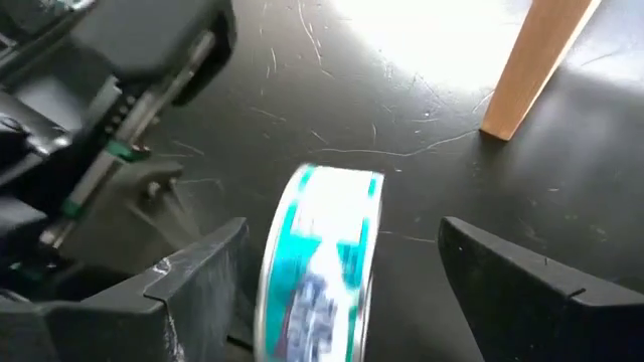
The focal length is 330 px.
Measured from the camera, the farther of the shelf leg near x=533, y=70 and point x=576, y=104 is point x=576, y=104.
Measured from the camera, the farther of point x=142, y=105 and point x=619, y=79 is point x=619, y=79.
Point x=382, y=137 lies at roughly 21.8 cm from the camera.
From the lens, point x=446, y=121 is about 21.6 cm away.
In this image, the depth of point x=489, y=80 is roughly 22.7 cm.
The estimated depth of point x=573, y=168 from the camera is 18.7 cm.
